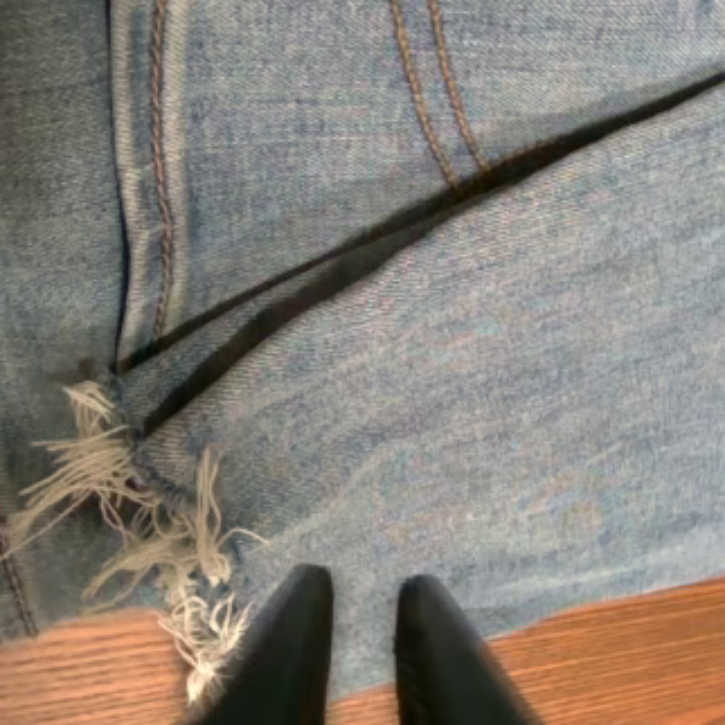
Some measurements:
Would the gripper have to move left or right to meet the frayed hem at (133, 509)?

Left.

Give me the depth of the frayed hem at (133, 509). [mm]

173 millimetres.

